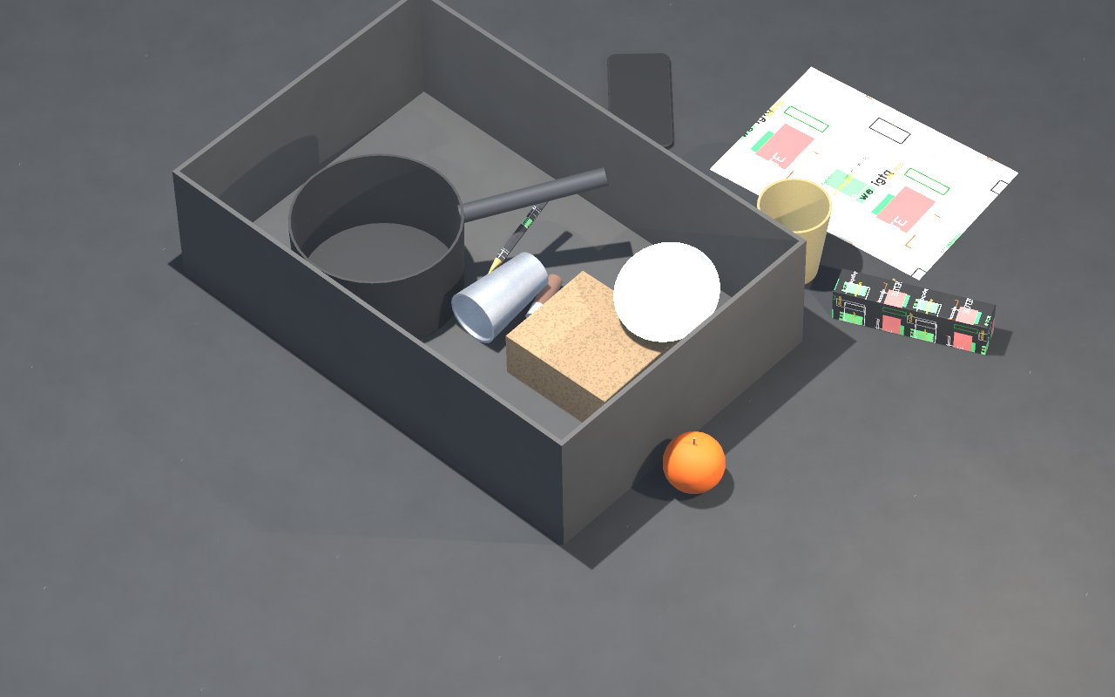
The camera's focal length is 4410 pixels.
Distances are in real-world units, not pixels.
| measured distance the spot at pixel <656, 403> to the spot at pixel <1027, 456> | 0.43 m |
| the phone seen at <642, 93> z-depth | 5.28 m |
| the pot seen at <402, 232> distance from lens | 5.14 m |
| the spot at pixel <591, 270> depth from viewpoint | 5.10 m |
| Distance (the phone seen at <642, 93>, the pot seen at <402, 232>) | 0.36 m |
| camera depth of the box seen at <913, 311> | 5.00 m |
| the box seen at <913, 311> ↔ the spot at pixel <743, 605> distance | 0.44 m |
| the spot at pixel <651, 547> z distance from camera | 4.83 m |
